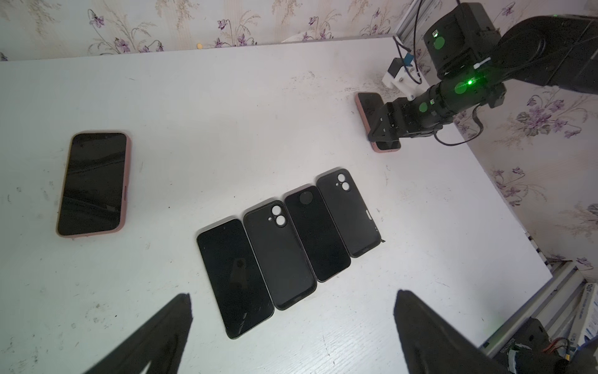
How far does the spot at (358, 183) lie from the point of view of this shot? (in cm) 42.9
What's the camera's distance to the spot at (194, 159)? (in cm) 36.3
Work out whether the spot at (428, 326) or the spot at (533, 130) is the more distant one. spot at (533, 130)
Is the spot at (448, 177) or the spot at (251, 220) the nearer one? spot at (251, 220)
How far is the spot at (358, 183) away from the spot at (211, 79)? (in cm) 36.1
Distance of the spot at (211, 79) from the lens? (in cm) 43.0
